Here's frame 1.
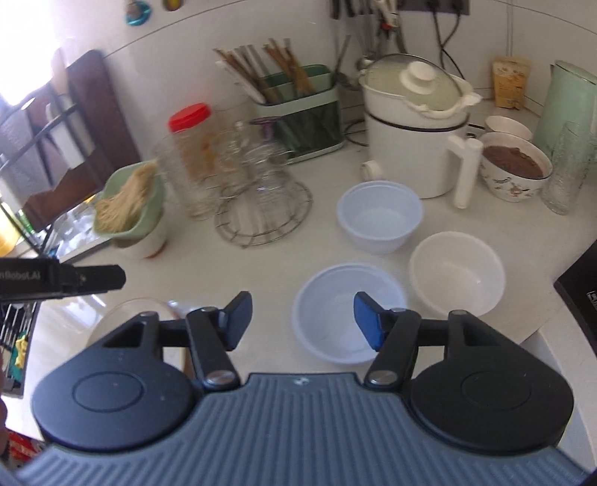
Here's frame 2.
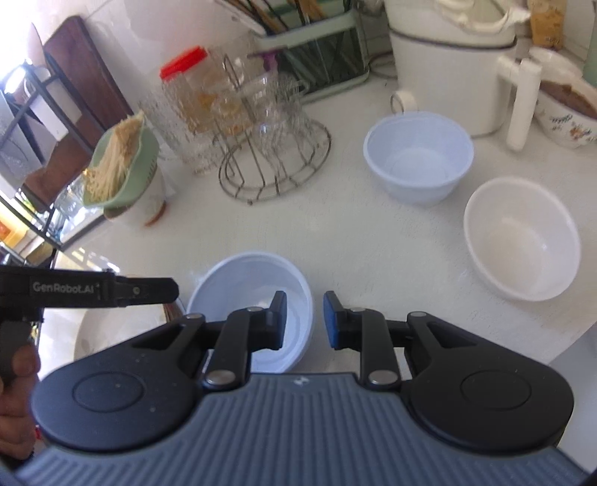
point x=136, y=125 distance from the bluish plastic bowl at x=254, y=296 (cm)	27.2
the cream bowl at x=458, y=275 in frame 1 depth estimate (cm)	31.6
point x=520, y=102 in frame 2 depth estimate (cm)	19.8
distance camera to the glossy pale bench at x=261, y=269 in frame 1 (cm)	38.3
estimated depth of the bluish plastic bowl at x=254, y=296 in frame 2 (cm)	21.4
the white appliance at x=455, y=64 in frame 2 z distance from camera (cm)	22.0
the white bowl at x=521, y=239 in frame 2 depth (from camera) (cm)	21.1
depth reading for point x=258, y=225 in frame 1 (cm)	44.5
